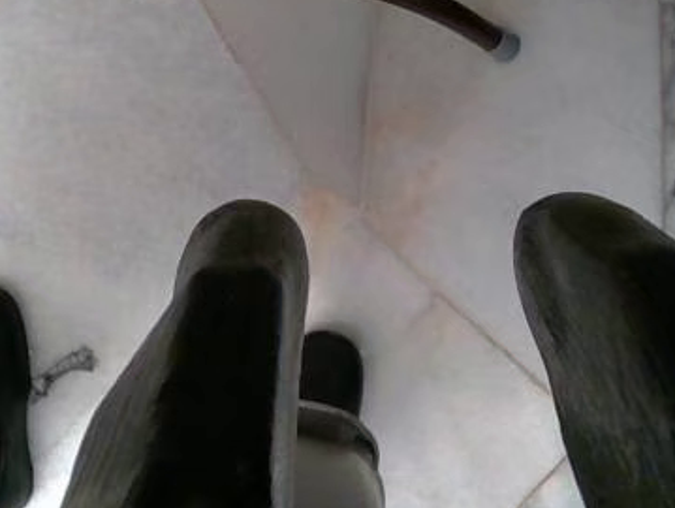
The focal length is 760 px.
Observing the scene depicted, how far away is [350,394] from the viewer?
0.616 m

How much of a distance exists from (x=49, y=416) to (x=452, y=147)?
0.401m

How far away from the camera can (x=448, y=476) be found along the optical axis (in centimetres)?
63.8

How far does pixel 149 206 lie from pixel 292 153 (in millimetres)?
128

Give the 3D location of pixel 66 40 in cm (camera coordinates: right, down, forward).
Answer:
(-23.3, -18.3, 63.6)

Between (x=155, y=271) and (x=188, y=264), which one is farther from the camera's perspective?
(x=155, y=271)

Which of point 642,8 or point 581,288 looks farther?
point 642,8

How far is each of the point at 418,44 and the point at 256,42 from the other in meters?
0.137

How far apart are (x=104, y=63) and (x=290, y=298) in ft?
1.988

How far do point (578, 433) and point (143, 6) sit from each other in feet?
2.062

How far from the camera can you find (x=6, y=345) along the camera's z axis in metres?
0.615

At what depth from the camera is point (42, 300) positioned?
63.2 cm

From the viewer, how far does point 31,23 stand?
63.7 cm

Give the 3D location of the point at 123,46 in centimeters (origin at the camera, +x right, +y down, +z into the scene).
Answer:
(-18.3, -17.7, 63.6)

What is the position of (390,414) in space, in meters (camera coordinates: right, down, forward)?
(0.042, 0.130, 0.636)

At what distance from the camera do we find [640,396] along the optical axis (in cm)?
7.1

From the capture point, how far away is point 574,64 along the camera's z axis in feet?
2.109

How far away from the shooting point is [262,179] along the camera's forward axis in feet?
2.084

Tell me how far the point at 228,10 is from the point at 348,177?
0.579 ft

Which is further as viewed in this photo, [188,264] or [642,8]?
[642,8]

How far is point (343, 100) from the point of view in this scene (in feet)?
2.093
